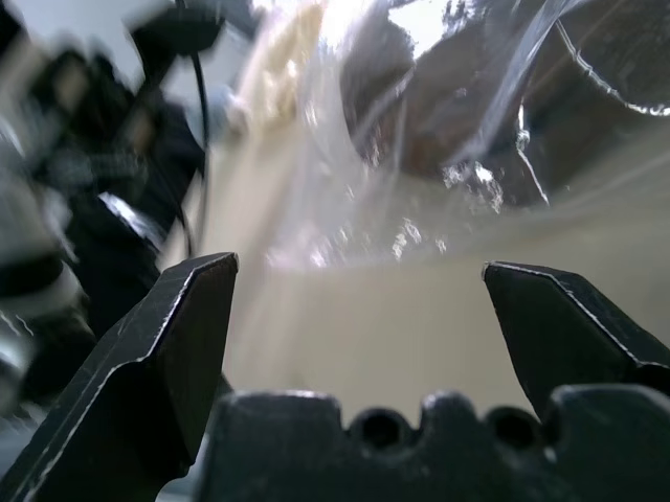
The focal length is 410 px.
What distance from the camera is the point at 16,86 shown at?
171mm

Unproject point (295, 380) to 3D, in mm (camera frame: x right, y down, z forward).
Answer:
(-19, 69, 220)

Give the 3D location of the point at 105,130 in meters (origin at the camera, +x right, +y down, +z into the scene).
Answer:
(-0.106, -0.056, 0.193)

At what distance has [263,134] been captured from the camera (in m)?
0.419

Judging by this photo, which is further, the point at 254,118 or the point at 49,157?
the point at 254,118

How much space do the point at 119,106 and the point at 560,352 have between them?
0.208 meters

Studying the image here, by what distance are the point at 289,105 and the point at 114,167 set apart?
218mm

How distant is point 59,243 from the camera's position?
0.944 ft

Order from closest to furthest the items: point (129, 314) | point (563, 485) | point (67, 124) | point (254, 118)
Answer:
point (563, 485), point (129, 314), point (67, 124), point (254, 118)

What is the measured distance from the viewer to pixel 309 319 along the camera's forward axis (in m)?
0.225

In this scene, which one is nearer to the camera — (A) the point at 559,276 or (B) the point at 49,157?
(A) the point at 559,276

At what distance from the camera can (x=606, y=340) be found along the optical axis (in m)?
0.063

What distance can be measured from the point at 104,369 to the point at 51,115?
168mm

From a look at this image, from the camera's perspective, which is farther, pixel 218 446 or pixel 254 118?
pixel 254 118

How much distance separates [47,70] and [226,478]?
0.651 feet

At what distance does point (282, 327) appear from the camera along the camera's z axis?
24.7 cm

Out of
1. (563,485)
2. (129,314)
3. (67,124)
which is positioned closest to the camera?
(563,485)

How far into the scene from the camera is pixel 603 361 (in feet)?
0.208

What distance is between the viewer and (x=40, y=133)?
0.583 ft

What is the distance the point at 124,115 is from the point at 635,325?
215 millimetres

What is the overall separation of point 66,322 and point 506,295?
0.323 meters

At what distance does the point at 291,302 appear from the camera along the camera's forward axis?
0.246 metres

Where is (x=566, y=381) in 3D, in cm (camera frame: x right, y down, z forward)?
(4.1, 2.3, 7.2)
